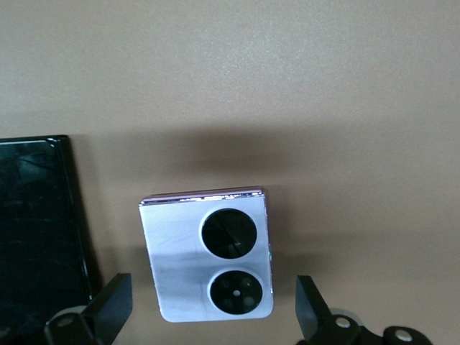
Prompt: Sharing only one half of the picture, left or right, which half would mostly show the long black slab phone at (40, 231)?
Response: left

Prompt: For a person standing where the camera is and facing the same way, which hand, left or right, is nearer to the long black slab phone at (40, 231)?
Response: left

